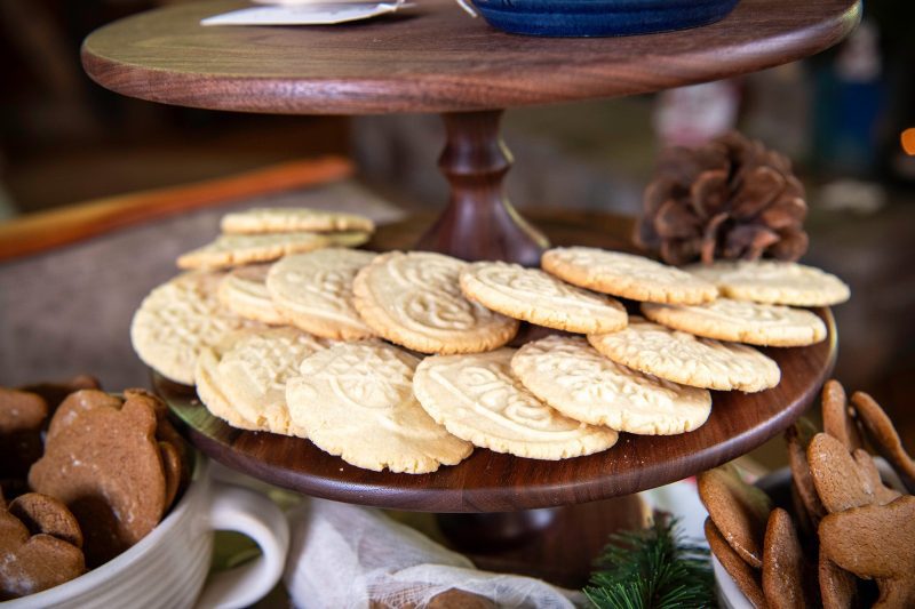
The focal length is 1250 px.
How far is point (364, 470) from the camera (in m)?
0.472
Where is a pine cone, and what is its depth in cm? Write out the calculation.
Location: (724, 203)
Edges: (644, 208), (804, 201)
Size in the image = sqrt((804 - 644)**2 + (208 - 201)**2) = 160 px
Real size ~ 7.8 cm
Distance from the camera = focal length * real size / size in the image = 1250 * 7.8 / 160 = 60.9 cm
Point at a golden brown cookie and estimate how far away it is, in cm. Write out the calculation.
Location: (104, 470)
Edges: (88, 390), (120, 552)
Size in the image = sqrt((120 - 88)**2 + (552 - 390)**2) = 165 px
Real size ~ 6.8 cm
Distance from the camera = focal length * real size / size in the image = 1250 * 6.8 / 165 = 51.5 cm
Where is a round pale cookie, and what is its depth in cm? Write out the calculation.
Location: (500, 408)
Edges: (418, 371), (605, 449)
Size in the image = sqrt((605 - 418)**2 + (449 - 371)**2) = 203 px
Real size ~ 7.8 cm
Distance from the camera = focal length * real size / size in the image = 1250 * 7.8 / 203 = 48.0 cm
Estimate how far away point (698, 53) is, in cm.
43.6
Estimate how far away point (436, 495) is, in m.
0.460
